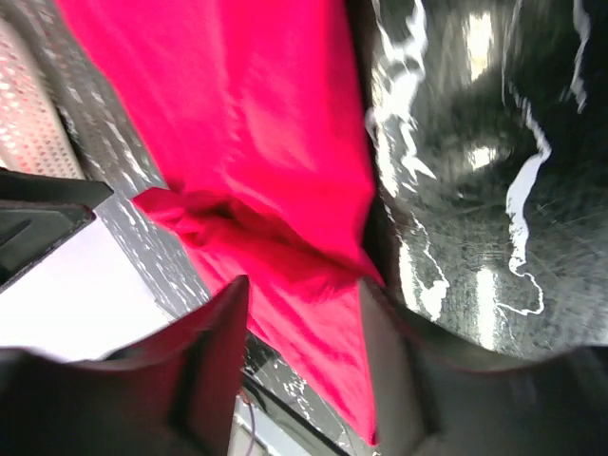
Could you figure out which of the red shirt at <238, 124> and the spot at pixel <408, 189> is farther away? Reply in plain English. Of the red shirt at <238, 124> and the spot at pixel <408, 189>, the one with the larger depth is the red shirt at <238, 124>.
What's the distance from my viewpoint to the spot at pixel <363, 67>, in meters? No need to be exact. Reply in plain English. Seen from the camera, the spot at pixel <363, 67> lies at a depth of 0.13 meters.
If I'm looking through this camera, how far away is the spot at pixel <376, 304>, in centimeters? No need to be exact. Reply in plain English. From the viewpoint of this photo, the spot at pixel <376, 304> is 11 centimeters away.
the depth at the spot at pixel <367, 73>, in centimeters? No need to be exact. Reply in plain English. The depth of the spot at pixel <367, 73> is 13 centimeters.
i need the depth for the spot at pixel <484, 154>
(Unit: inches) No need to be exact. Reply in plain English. From the lens, the spot at pixel <484, 154> is about 5 inches away.
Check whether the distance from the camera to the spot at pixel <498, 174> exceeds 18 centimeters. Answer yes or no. no
